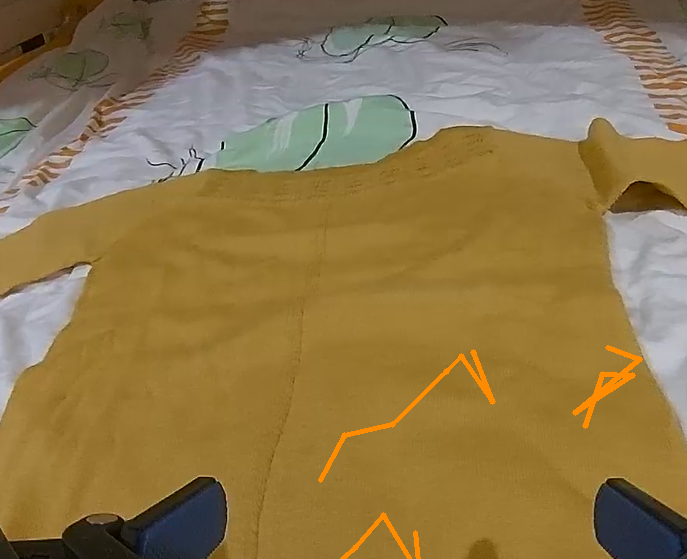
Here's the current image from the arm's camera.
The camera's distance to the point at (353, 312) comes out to 31.3 cm.
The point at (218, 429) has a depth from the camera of 26.5 cm.
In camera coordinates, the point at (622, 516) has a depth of 10.0 cm.
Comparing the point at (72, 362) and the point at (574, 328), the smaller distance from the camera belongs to the point at (574, 328).
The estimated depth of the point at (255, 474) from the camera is 23.7 cm.
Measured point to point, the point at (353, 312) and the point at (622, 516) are 22.1 cm apart.
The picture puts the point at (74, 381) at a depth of 32.1 cm.
